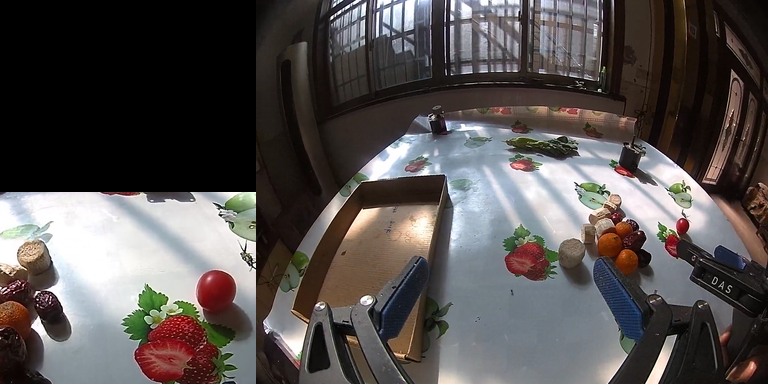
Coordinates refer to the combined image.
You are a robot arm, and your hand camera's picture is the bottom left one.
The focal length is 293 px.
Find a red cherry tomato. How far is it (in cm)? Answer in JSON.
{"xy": [216, 289], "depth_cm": 19.5}
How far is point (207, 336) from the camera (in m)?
0.195
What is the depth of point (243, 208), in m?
0.297
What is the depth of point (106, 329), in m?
0.206
